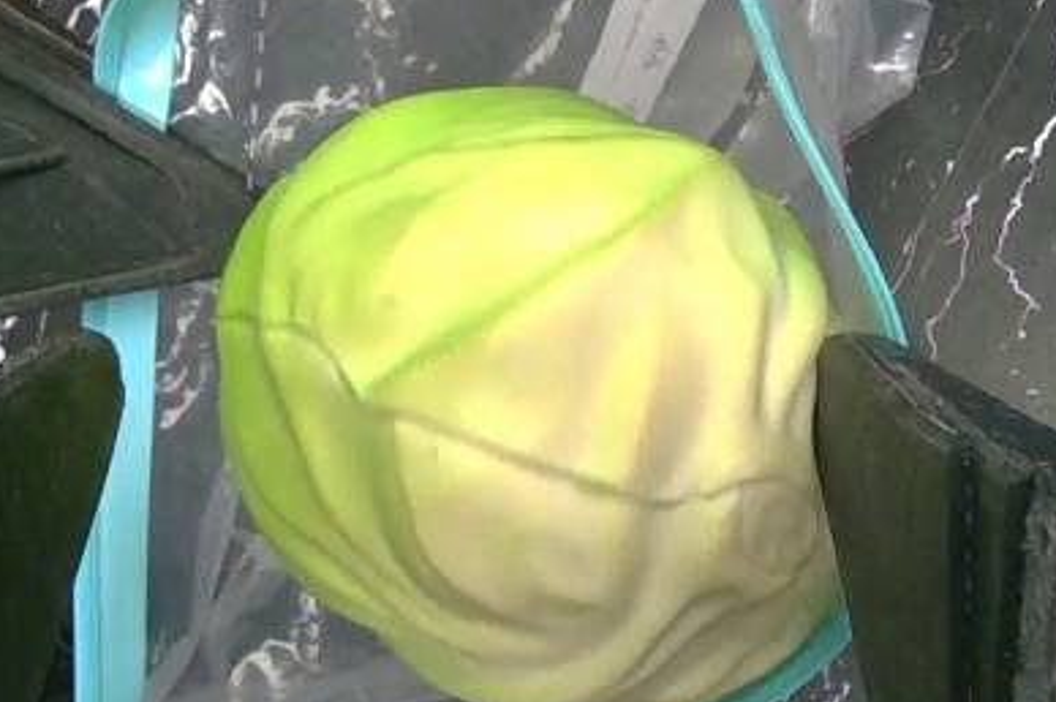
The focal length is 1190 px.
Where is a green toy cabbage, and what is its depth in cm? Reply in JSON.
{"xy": [529, 303], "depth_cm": 13.6}
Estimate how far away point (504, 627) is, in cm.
13.7
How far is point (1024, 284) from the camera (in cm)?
36.4
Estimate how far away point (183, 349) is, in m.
0.20
